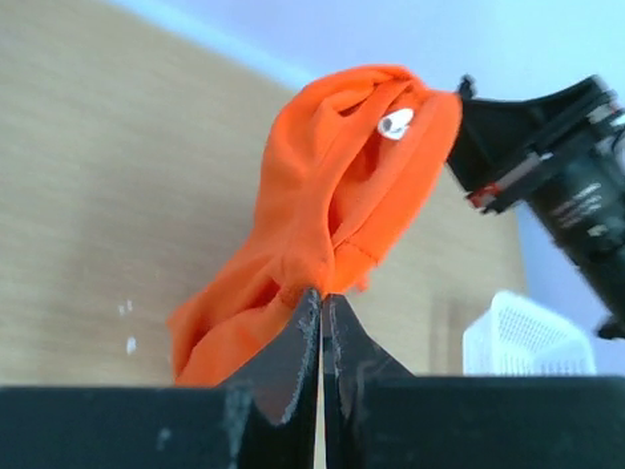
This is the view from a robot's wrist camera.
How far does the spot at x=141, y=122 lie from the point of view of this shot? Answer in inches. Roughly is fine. It's roughly 28in from the lens.
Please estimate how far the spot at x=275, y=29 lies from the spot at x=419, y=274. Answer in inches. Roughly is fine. That's roughly 18in.
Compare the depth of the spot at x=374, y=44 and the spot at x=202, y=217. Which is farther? I'd go with the spot at x=374, y=44.
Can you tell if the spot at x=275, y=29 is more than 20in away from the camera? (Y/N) Y.
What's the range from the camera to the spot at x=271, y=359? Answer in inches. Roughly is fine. About 4in.
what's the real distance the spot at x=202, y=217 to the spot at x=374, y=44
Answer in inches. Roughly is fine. I get 16in.
